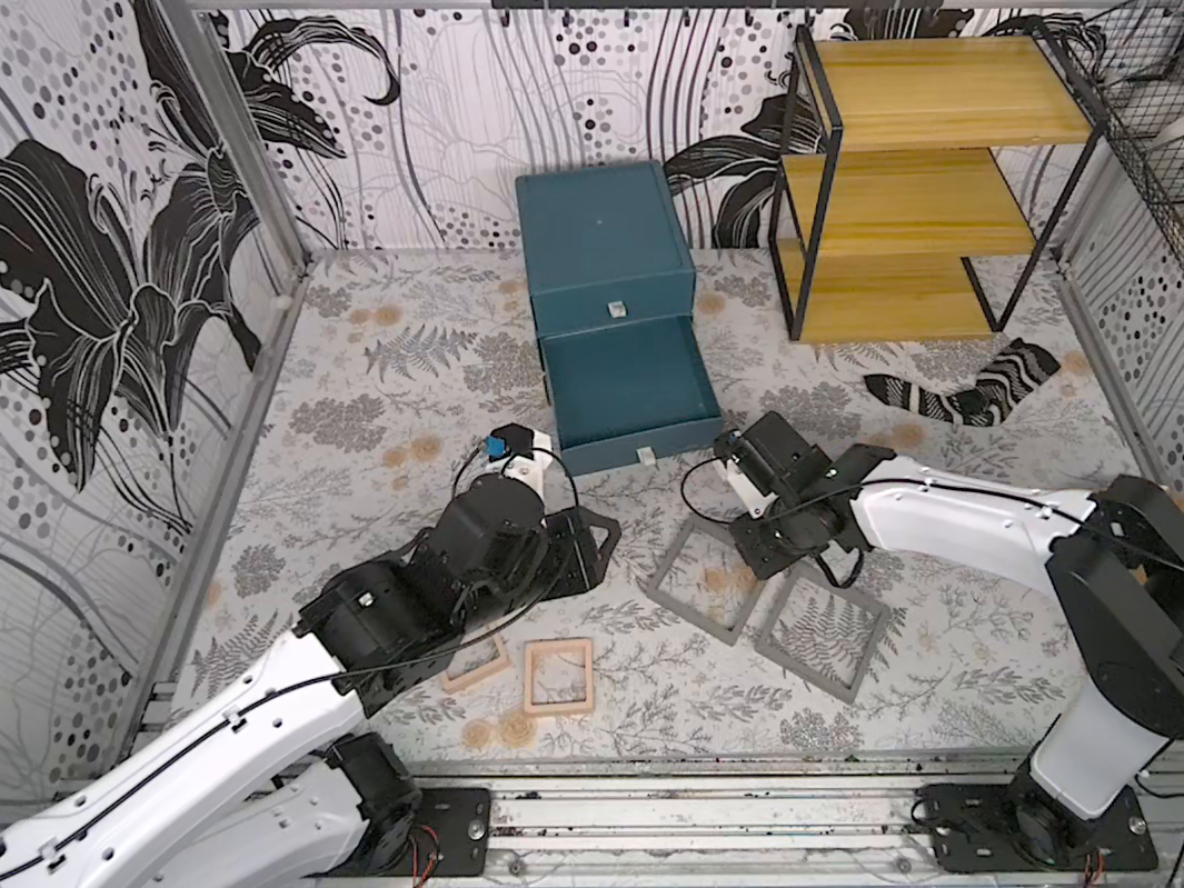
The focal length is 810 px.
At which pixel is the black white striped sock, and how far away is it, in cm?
(1017, 365), 107.3 cm
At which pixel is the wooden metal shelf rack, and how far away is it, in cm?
(922, 185), 108.4 cm
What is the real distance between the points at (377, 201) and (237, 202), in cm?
18.7
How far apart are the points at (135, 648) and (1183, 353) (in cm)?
129.5
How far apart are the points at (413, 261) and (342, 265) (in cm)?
10.5
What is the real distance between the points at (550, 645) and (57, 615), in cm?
47.8
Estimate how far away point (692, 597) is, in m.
0.900
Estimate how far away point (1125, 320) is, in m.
1.148
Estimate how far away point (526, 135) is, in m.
1.120
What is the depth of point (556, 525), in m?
0.655
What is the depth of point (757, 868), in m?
0.743
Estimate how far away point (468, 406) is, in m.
1.063
